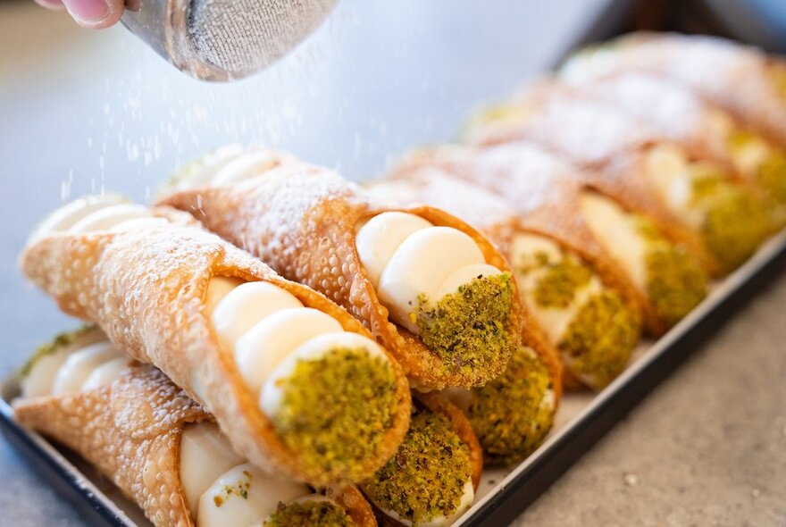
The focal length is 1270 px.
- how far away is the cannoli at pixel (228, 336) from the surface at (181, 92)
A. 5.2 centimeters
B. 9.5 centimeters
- B. 9.5 centimeters
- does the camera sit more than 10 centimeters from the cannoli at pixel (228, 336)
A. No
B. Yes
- B. Yes
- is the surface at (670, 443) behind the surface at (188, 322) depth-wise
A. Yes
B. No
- A. Yes
